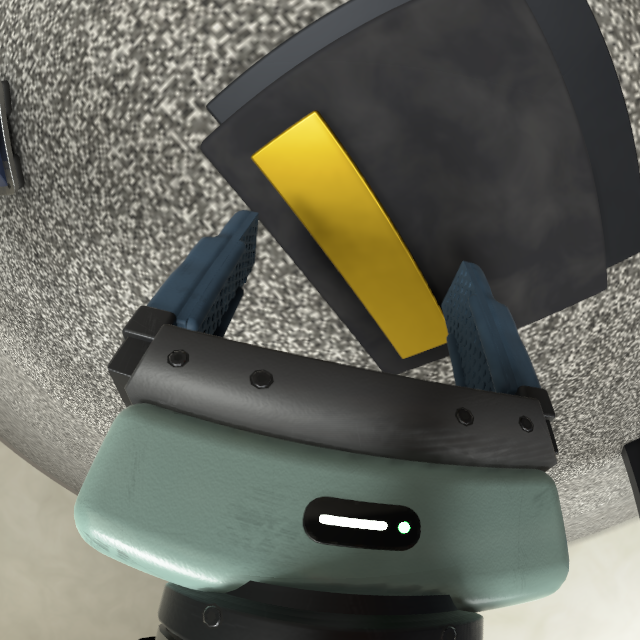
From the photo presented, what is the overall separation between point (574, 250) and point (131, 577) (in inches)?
158.90

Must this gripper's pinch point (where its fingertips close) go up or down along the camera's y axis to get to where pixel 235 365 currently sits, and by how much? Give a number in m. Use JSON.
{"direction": "down", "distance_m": 0.037}

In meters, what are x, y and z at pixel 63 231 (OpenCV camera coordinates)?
(-0.351, -0.121, 0.345)

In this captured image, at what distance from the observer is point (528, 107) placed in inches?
5.52

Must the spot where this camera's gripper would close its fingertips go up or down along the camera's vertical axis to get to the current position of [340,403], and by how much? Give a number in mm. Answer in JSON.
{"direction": "down", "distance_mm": 44}

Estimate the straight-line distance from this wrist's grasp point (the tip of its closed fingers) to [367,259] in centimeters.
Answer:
7.0

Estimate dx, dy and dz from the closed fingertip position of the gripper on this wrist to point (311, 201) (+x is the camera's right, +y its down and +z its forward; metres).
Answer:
(-0.023, -0.045, 0.045)

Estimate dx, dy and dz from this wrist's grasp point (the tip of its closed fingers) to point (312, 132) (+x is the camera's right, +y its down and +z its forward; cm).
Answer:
(-2.2, -7.8, 1.6)

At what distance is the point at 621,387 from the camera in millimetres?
406

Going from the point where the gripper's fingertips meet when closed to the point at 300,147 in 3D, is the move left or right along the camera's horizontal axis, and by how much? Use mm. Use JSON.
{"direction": "left", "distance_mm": 29}

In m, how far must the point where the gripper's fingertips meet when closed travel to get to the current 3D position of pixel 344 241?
0.065

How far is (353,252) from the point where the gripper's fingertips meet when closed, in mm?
67

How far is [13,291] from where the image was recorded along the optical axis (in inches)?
17.45

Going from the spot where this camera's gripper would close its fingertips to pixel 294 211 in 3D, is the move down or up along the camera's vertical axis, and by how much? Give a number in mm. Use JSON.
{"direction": "up", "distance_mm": 41}

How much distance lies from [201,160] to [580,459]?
955mm

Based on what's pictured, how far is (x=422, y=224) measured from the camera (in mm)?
205

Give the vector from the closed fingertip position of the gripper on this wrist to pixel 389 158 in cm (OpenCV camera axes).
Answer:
(2.5, -6.9, 3.0)

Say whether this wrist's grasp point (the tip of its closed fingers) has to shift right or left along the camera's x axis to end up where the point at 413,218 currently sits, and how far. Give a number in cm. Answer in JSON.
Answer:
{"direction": "right", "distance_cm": 4.4}

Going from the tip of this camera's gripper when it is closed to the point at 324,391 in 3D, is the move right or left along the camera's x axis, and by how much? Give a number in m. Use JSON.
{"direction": "left", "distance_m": 0.016}

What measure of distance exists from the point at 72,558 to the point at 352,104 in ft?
12.390
